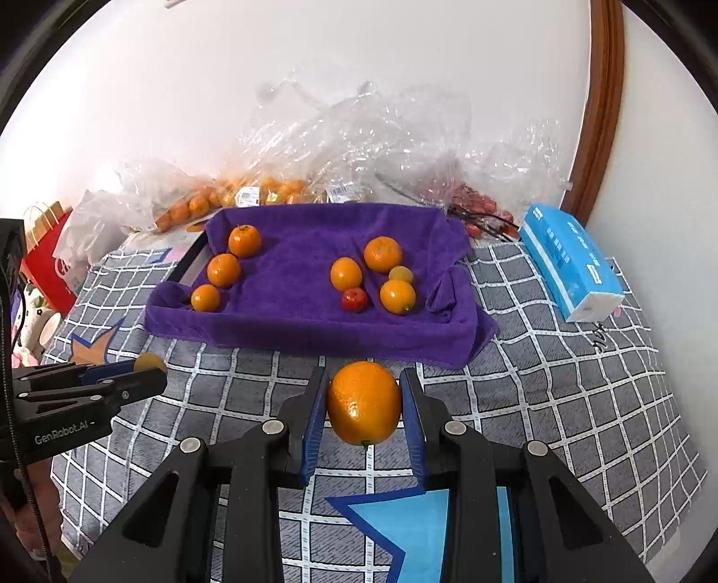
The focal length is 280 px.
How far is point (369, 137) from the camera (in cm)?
33.1
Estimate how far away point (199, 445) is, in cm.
6.3
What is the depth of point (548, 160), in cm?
32.7
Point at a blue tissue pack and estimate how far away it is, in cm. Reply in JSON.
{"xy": [570, 260], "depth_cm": 24.0}
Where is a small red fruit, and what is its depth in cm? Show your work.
Pixel: (355, 299)
Edge pixels: (340, 302), (368, 298)
Span in the image = √((368 - 340)² + (302 - 298)²) = 28 px
Real span ≈ 2.7 cm
Distance = focal length × real span / span in the image = 280 × 2.7 / 28 = 27.0 cm
